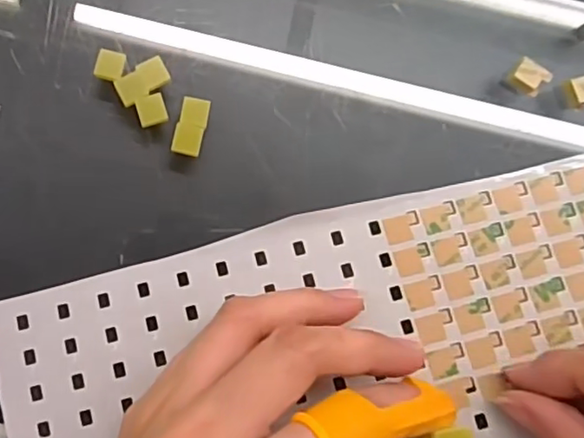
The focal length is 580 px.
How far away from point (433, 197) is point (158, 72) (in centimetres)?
11.3

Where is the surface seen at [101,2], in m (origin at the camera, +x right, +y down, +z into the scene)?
(-0.343, -0.390, 0.964)

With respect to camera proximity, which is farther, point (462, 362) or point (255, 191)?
point (255, 191)

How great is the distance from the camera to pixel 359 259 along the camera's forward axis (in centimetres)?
22.6

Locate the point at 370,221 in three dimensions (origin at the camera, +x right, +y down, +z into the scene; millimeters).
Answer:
(27, 0, 228)

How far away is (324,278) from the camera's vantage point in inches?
8.76

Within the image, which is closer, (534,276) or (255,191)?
(534,276)

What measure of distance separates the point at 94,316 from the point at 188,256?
0.04 meters

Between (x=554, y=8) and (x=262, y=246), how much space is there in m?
0.78

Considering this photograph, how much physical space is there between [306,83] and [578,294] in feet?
2.03

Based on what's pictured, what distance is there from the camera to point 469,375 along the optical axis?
231 millimetres

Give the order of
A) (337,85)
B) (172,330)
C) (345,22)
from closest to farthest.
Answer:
(172,330) < (337,85) < (345,22)

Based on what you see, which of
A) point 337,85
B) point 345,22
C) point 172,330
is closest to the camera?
point 172,330

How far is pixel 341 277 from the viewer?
8.82 inches

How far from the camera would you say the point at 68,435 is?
0.20 meters

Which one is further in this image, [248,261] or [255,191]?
[255,191]

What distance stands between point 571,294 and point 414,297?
0.189ft

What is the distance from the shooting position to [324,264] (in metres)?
0.22

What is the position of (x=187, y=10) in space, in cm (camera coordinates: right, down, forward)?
(-18.7, -37.3, 98.9)

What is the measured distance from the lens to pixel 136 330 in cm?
20.5

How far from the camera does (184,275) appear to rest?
0.21m

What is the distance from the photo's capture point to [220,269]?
0.702ft

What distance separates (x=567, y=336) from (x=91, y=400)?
17.0 cm
